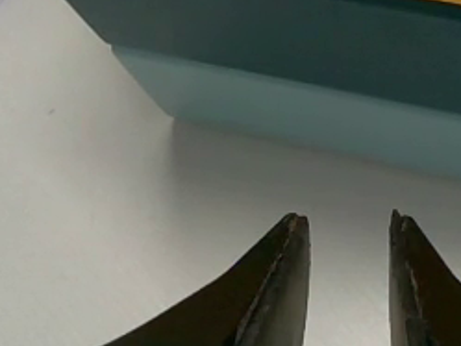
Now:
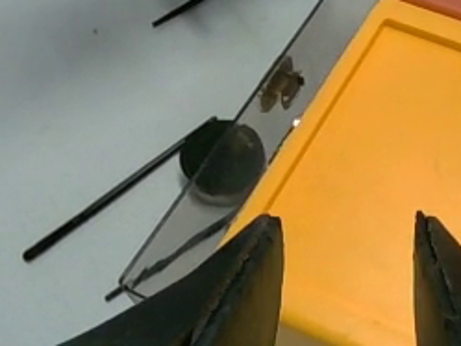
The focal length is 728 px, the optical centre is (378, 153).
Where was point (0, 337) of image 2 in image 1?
out of view
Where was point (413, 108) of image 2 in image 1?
out of view
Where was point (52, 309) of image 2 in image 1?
out of view
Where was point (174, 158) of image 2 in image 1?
out of view
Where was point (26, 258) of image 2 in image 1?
out of view
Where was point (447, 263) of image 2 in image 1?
on the gripper
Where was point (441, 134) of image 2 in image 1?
out of view
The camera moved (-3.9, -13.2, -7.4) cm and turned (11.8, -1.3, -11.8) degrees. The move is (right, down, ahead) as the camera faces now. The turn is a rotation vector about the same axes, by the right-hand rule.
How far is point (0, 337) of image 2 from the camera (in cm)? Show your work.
Same point in image 1: out of view, so can't triangulate
Estimated depth ≈ 49.5 cm
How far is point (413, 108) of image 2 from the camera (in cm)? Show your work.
Same point in image 1: out of view, so can't triangulate
Estimated depth ≈ 31.4 cm
